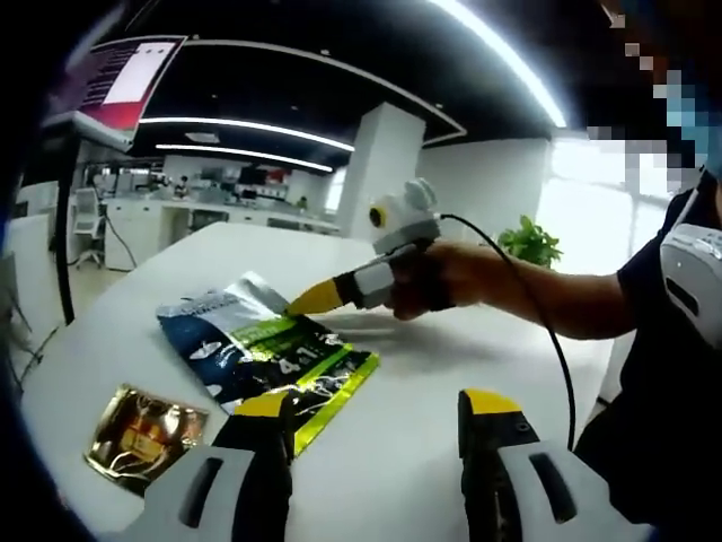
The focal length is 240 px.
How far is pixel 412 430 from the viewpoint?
4.81 inches

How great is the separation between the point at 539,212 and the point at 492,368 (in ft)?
9.41

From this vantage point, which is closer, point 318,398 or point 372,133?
point 318,398

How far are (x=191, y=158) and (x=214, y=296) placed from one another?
617.0 cm

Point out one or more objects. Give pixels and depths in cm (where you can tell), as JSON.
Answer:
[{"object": "gold sachet", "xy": [144, 435]}, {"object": "green sachet", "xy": [310, 373], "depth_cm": 14.7}, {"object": "counter", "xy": [451, 361], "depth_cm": 21.4}]

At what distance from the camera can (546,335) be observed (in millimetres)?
366

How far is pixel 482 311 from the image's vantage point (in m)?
0.43

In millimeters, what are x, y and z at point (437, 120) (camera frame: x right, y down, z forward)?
(970, -2460, 2894)

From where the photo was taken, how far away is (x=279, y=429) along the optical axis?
71 mm

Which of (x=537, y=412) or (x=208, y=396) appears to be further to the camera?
(x=537, y=412)

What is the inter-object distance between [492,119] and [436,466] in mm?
3703

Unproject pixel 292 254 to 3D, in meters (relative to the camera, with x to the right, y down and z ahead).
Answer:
(-0.177, -0.066, 0.511)

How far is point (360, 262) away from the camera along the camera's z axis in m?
0.61

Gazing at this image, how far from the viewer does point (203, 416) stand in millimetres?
87

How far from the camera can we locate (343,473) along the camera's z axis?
8.6 centimetres

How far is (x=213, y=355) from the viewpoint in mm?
130

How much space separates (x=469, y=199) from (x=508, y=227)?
0.79 meters

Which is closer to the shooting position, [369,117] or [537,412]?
[537,412]
